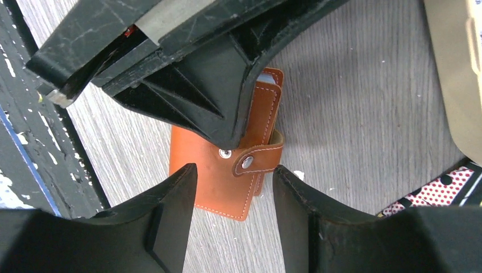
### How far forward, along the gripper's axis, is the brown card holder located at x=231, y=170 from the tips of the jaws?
It's 1.1 cm.

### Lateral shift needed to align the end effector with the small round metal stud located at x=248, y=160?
From here, 1.0 cm to the right.

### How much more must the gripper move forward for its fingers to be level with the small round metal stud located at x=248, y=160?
Looks like 1.0 cm.

